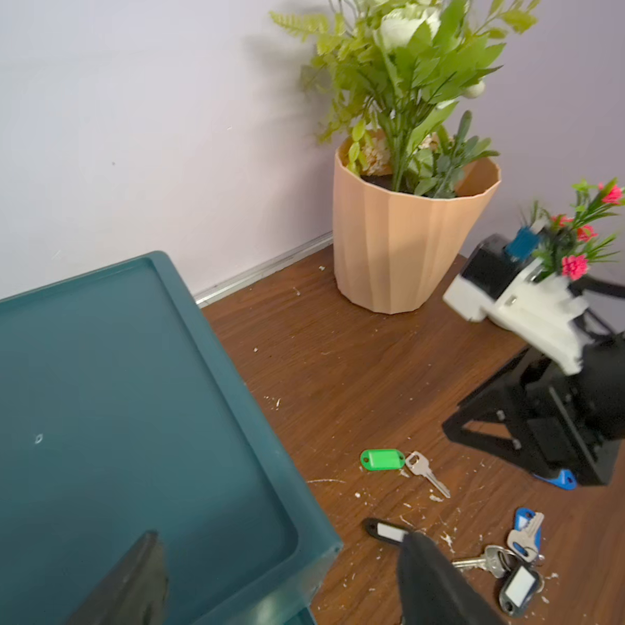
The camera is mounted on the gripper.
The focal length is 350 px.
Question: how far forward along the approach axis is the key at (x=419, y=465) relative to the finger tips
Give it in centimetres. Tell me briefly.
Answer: Roughly 22.0 cm ahead of the tips.

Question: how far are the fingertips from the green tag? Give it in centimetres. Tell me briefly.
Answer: Roughly 31.6 cm.

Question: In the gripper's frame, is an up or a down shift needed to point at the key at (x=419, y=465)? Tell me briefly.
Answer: It's down in the gripper's frame.

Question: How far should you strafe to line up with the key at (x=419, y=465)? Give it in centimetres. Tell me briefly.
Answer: From here, 15.3 cm to the right.

